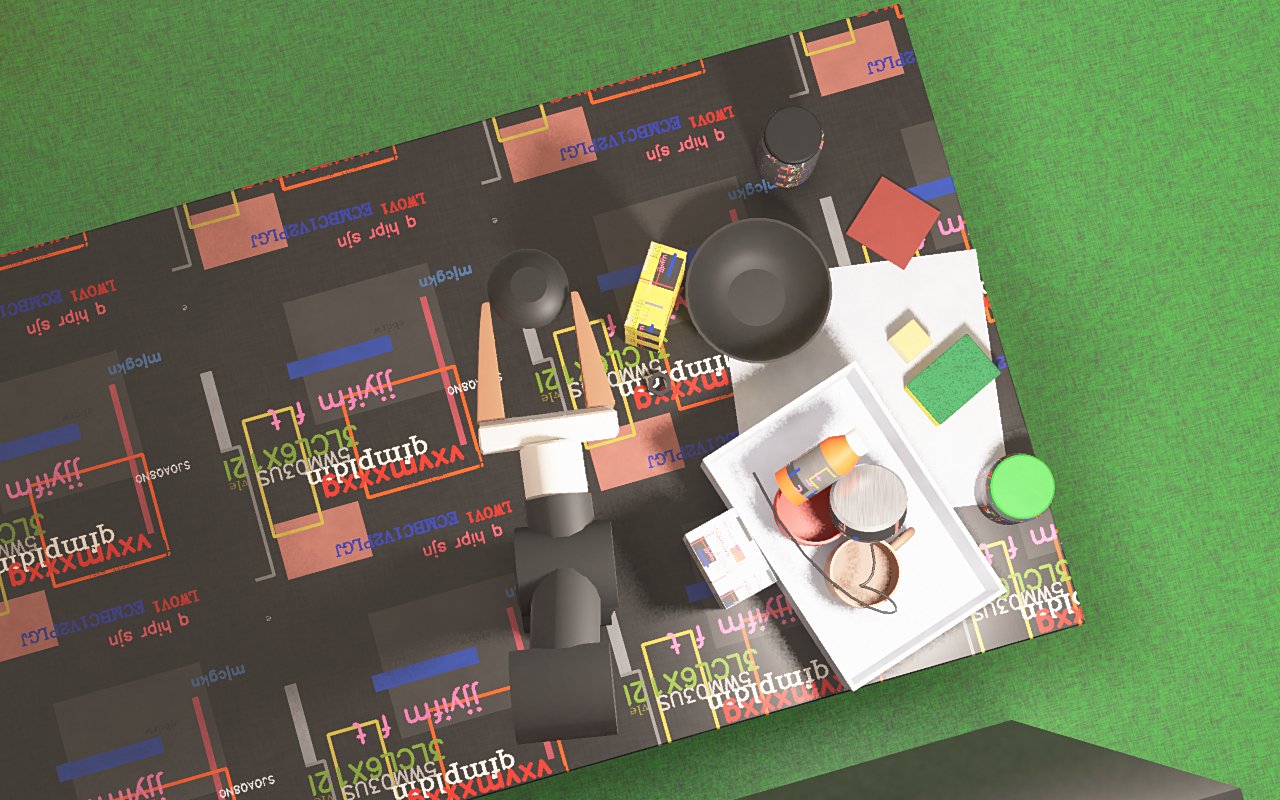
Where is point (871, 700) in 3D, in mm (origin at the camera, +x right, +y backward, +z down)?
(350, -3629, 455)

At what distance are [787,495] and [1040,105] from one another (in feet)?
4.279

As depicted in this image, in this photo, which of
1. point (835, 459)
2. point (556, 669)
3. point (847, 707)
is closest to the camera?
point (556, 669)

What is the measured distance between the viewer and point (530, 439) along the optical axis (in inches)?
93.47

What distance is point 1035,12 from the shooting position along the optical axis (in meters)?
3.721

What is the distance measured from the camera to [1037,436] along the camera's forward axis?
366.4 cm

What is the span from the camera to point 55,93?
3712 millimetres

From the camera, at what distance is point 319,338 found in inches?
108.64

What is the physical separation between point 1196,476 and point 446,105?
128.4cm

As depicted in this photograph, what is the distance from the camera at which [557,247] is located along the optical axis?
276.8cm

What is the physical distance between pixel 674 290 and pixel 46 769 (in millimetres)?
899

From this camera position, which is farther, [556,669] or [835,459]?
[835,459]

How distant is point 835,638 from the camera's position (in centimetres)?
272.5

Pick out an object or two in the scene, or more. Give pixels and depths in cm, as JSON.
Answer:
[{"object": "can", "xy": [869, 503], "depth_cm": 261.3}, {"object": "bowl", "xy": [528, 288], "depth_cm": 240.3}]

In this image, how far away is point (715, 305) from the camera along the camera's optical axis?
9.031ft

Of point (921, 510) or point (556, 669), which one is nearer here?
point (556, 669)

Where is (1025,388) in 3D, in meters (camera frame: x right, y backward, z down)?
(0.590, -3.670, -0.018)

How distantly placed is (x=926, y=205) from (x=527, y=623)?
67.4cm
